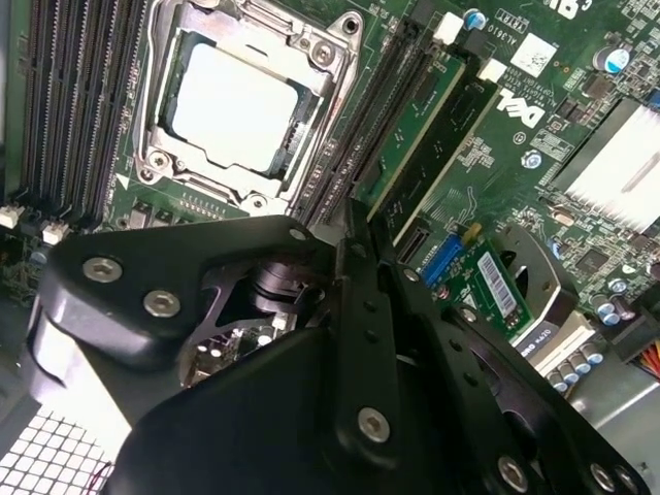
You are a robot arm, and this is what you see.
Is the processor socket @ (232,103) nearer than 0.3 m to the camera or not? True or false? True
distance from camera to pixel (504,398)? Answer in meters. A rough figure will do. 0.10 m
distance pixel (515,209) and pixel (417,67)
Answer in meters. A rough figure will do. 0.08 m
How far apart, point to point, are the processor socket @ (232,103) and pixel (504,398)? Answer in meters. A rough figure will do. 0.14 m
